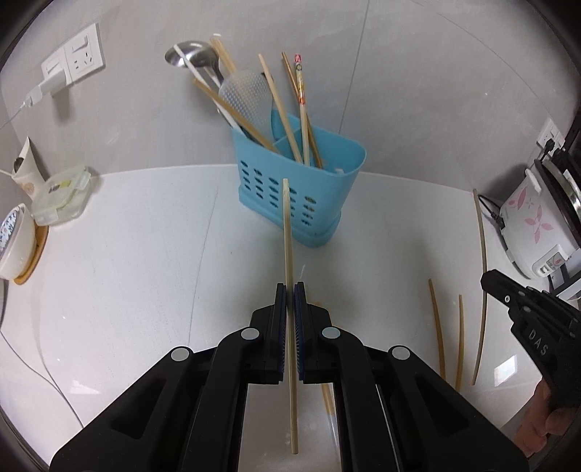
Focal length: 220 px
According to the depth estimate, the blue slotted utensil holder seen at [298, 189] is 24.2 cm from the camera.
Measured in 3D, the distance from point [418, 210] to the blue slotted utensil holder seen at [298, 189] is 26.8 cm.
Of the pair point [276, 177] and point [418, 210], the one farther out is point [418, 210].
